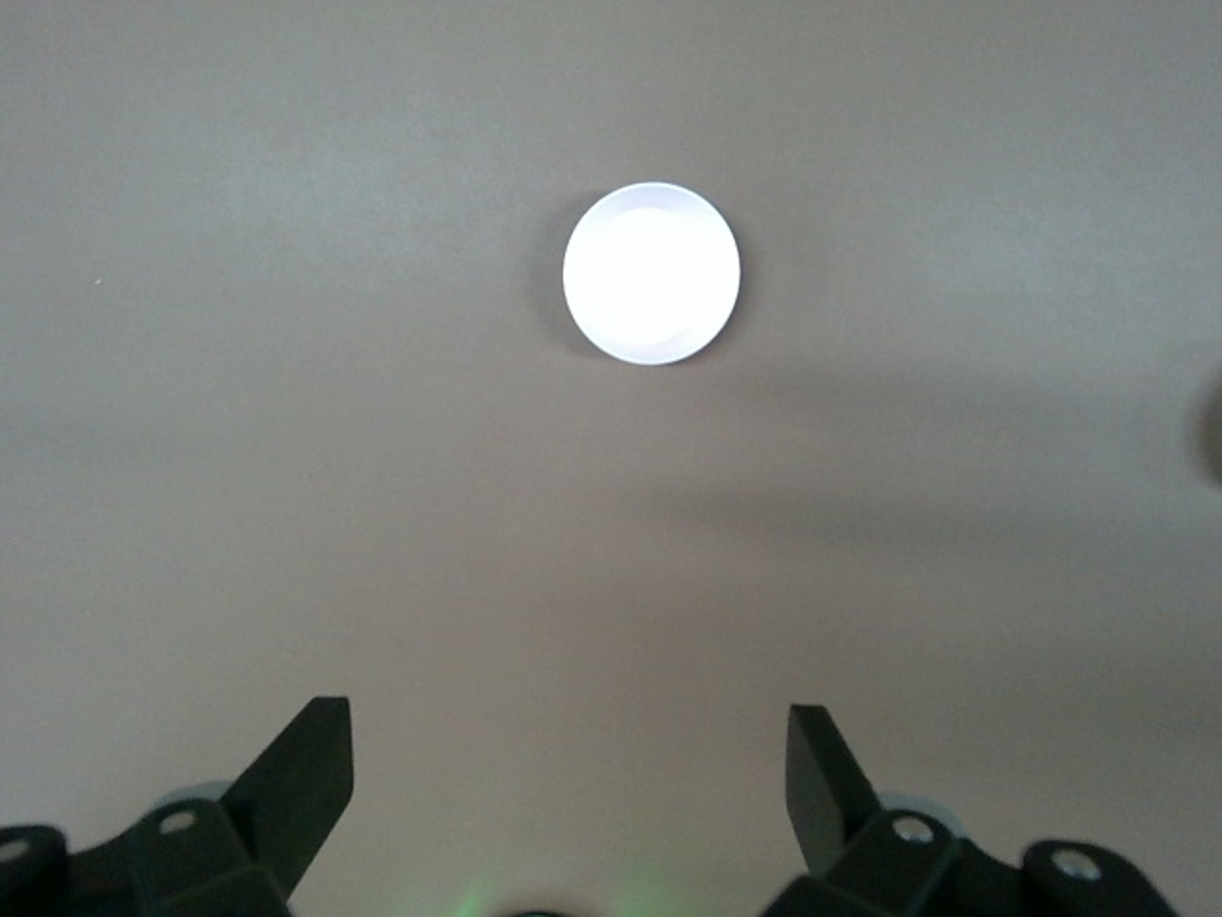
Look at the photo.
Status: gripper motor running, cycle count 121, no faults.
Question: Need depth of the white bowl seen at (x=650, y=274) from the camera. Measure in cm. Number only.
Answer: 53.1

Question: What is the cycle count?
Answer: The cycle count is 121.

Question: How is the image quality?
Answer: The image is grainy and a bit soft, with the white round object overexposed.

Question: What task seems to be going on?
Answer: Perhaps approaching a round object to grasp it

Question: How wide is the white bowl seen at (x=650, y=274) from the gripper's point of view? Measure in cm. Number only.
Answer: 12.6

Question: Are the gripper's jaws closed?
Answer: No, they're open.

